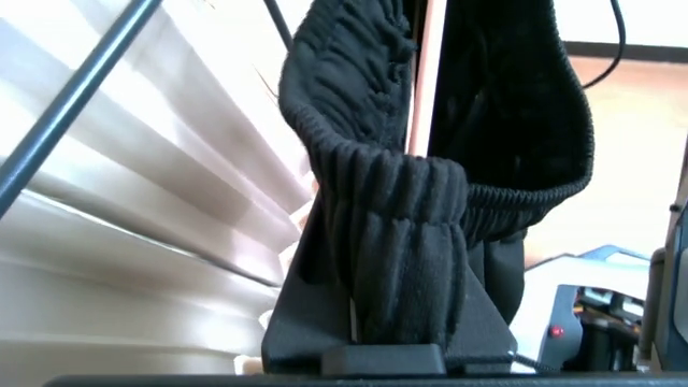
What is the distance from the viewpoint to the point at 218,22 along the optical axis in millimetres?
866

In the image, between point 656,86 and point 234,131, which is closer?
point 234,131

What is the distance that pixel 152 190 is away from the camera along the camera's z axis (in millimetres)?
817

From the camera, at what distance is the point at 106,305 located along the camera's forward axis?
2.496 feet

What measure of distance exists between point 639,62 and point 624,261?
0.998 metres

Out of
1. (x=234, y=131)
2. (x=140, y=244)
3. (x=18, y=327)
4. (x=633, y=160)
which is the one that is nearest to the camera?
(x=18, y=327)

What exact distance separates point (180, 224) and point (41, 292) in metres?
0.330

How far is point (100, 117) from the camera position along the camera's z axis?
64.3 centimetres

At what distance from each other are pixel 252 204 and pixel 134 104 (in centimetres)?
52.0

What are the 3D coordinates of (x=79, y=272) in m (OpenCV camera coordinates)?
(-0.523, 0.157, 0.692)

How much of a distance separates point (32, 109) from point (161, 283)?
0.512 m

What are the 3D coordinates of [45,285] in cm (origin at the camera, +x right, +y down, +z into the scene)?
(-53.9, 16.8, 63.3)

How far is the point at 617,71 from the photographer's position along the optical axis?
1471mm

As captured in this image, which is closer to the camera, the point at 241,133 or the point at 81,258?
the point at 81,258

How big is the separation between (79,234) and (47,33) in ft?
1.166

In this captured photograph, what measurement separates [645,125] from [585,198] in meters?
0.407

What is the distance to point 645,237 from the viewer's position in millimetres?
1216

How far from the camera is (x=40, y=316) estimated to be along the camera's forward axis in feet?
2.078

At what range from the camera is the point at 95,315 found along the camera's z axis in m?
0.735

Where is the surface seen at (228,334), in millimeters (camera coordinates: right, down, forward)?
(-394, 494, 1218)

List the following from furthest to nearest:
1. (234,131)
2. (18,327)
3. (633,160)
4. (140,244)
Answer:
1. (633,160)
2. (234,131)
3. (140,244)
4. (18,327)

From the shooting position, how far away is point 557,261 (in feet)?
3.363

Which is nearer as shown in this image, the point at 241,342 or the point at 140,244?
the point at 140,244
